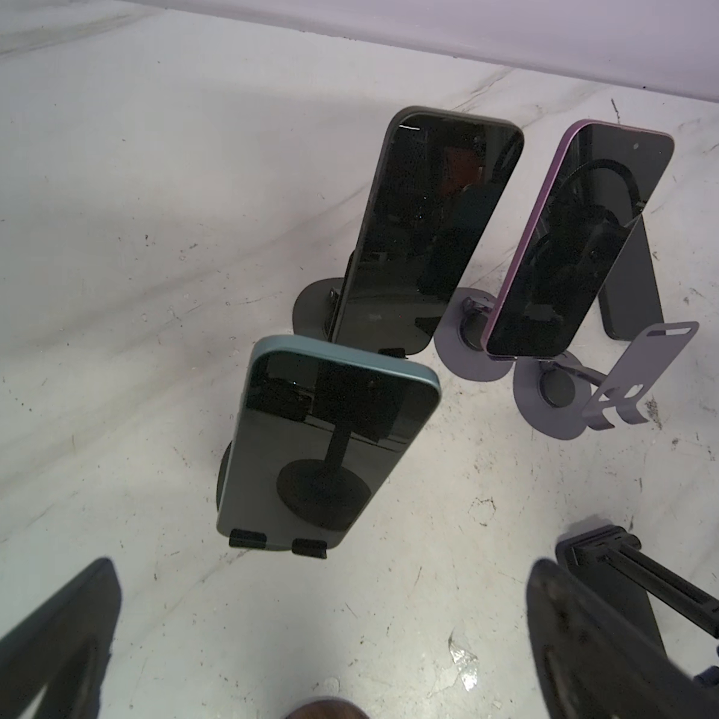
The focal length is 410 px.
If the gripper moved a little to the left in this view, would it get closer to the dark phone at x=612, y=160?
no
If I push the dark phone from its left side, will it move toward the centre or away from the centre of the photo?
away from the centre
